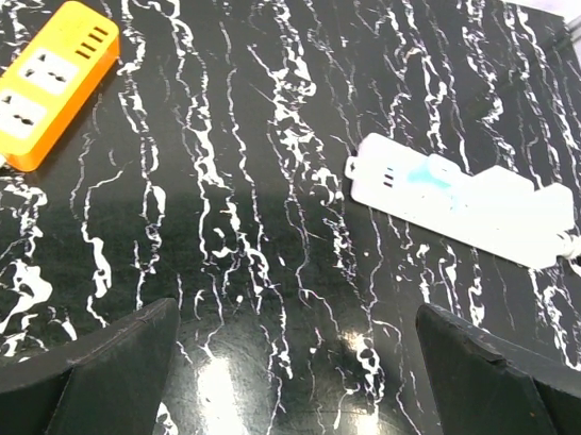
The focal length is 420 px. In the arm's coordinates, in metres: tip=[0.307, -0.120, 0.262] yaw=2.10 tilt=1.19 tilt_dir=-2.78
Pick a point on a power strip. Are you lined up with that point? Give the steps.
Power strip: at (492, 210)
Going straight down, the gripper lands at: (190, 353)
Offset right in the picture: about 0.294 m
Offset up in the picture: about 0.157 m
Picture right, in the arm's axes = (cos(yaw), sin(yaw)) = (cos(2.10), sin(2.10)) = (-0.505, 0.863)
Picture up, in the arm's axes = (-sin(yaw), cos(yaw)) = (-0.863, -0.505)
Move = offset right * picture right + offset up * picture up = 0.294 * (-0.505, 0.863) + 0.157 * (-0.863, -0.505) = (-0.284, 0.174) m
Target = tip + move = (0.307, -0.120) + (-0.284, 0.174) = (0.023, 0.054) m
Distance to move = sqrt((-0.284)^2 + 0.174^2) = 0.333 m
Lined up (within 0.02 m)? 0.333 >= 0.02, so no
